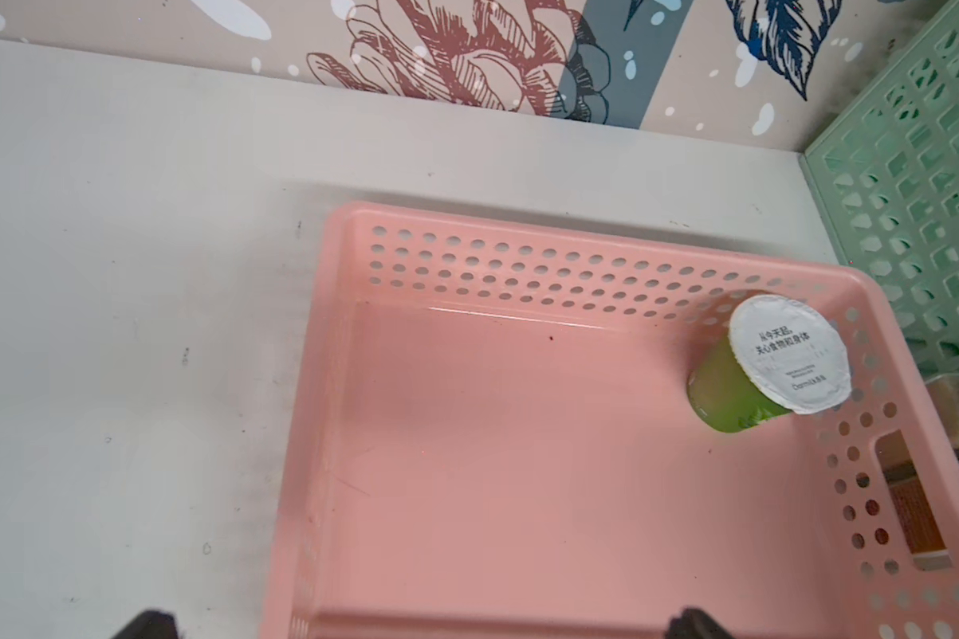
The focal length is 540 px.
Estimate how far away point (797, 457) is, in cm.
35.2
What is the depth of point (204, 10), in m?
0.426
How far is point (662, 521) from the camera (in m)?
0.325
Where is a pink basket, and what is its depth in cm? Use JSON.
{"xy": [514, 507], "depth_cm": 31.8}
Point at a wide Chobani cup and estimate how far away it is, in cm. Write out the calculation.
Position in the image: (775, 368)
Edge pixels: (749, 298), (777, 415)
Apparent span = √((777 - 749)² + (415 - 298)²) = 120 px
Actual span ≈ 6.6 cm
Depth = focal length × actual span / apparent span = 540 × 6.6 / 120 = 29.7 cm
